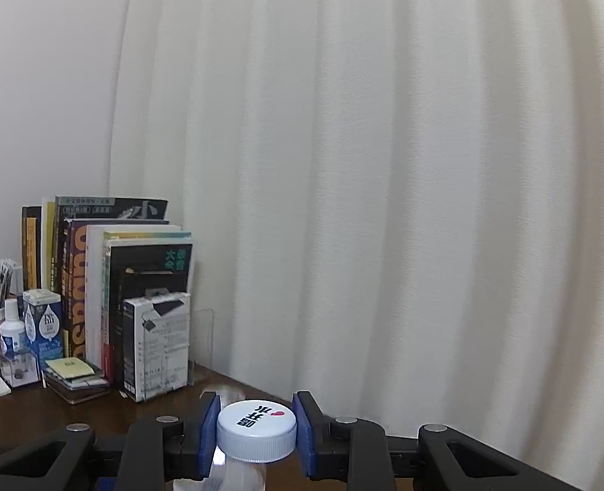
the depth at the white cap at (x=255, y=435)? -> It's roughly 10 cm from the lens.
